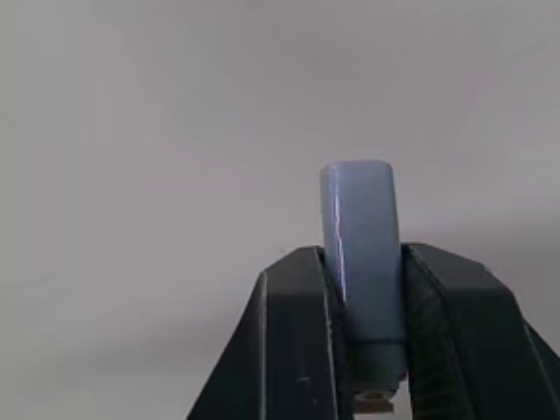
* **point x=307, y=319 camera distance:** 0.075 m
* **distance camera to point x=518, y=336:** 0.071 m
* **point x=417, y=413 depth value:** 0.085 m
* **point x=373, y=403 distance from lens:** 0.094 m
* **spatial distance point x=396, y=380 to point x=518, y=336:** 0.021 m
